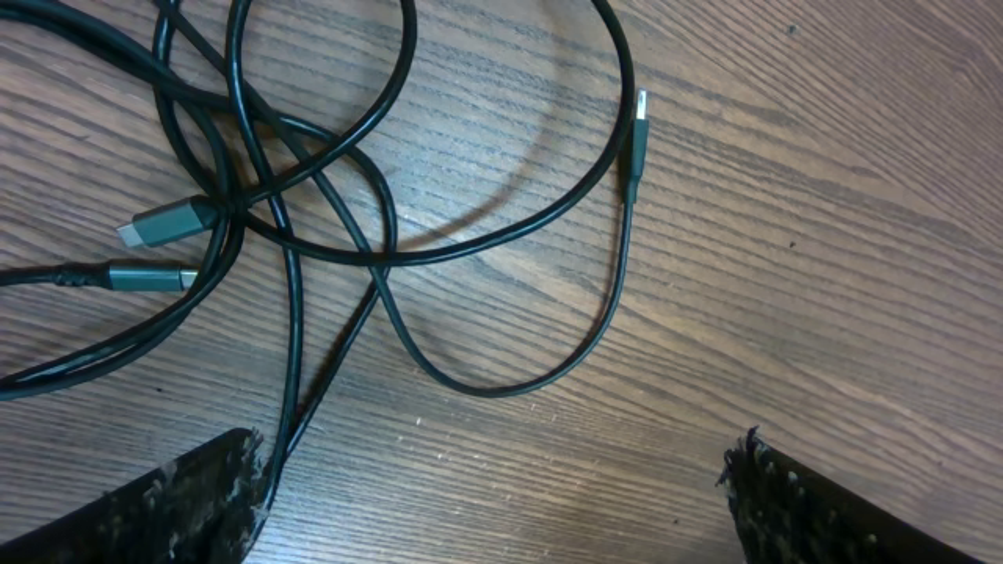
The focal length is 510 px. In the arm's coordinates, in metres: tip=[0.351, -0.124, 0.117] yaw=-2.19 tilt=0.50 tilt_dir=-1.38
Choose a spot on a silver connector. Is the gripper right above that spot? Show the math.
Silver connector: pixel (643, 93)
Going straight down, the gripper lands at: (397, 335)
Offset right in the image ≈ 0.115 m
Offset up in the image ≈ 0.108 m
Image right, in the arm's axes = (cos(yaw), sin(yaw)) = (cos(-2.19), sin(-2.19)) = (-0.580, -0.814)
Image up, in the arm's axes = (-sin(yaw), cos(yaw)) = (0.814, -0.580)
Move = offset right * image right + offset up * image up = 0.115 * (-0.580, -0.814) + 0.108 * (0.814, -0.580) = (0.021, -0.156) m
Target = tip + move = (0.351, -0.124) + (0.021, -0.156) = (0.372, -0.280) m
Distance to move = sqrt(0.021^2 + (-0.156)^2) = 0.157 m
Lined up (within 0.02 m)? 0.157 >= 0.02, so no
